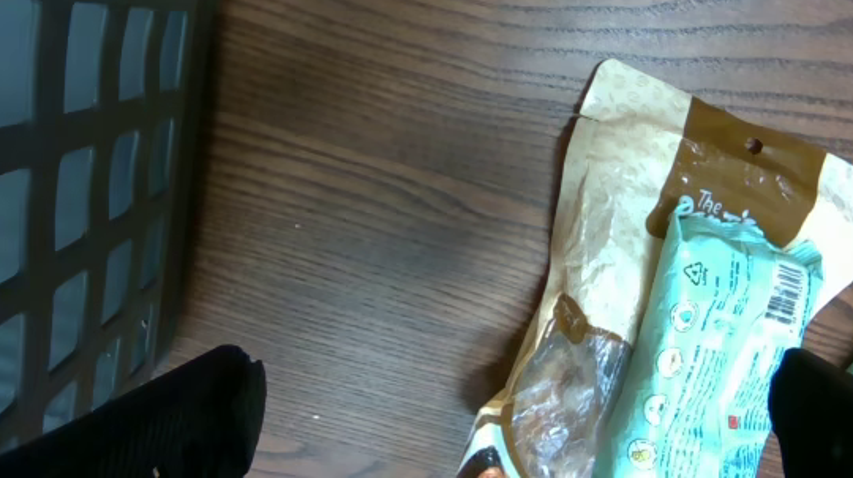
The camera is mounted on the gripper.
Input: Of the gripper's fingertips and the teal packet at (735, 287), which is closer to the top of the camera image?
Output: The teal packet at (735, 287).
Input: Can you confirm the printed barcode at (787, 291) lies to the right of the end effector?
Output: Yes.
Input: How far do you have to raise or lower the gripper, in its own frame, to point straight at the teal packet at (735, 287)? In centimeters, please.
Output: 5.2 down
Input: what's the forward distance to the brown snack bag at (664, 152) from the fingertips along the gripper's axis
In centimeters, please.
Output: 13.0
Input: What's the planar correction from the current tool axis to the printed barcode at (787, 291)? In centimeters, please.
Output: 12.1 to the right, 5.8 down
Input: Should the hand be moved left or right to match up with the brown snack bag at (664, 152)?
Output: right
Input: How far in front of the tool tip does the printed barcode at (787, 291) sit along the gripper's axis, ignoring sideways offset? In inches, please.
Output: 4.1
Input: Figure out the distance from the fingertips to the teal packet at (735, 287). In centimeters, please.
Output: 14.6
